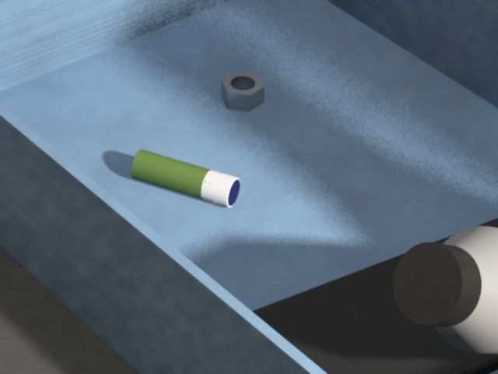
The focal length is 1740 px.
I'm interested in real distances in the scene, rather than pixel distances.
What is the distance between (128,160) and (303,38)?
0.142m

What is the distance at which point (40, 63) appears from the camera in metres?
0.880

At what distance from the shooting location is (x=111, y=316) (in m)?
0.717

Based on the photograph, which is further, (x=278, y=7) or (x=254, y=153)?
(x=278, y=7)

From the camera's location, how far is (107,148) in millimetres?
835

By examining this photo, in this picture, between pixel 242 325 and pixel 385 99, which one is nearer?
pixel 242 325

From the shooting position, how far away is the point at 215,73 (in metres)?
0.890

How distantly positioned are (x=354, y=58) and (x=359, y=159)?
0.089 metres

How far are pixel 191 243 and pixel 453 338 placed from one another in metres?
0.168

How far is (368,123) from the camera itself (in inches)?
33.81

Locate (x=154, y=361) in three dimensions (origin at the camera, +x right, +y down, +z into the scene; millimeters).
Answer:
(-38, 70, 701)

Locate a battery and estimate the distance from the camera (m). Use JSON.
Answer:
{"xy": [185, 178], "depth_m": 0.799}

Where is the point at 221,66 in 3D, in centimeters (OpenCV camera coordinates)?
(-1.4, -6.2, 89.5)

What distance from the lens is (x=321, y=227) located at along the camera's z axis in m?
0.792

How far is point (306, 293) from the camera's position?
74.2 cm

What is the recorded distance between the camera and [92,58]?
0.897 metres

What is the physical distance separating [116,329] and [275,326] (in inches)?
2.61

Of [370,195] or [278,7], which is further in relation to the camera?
[278,7]
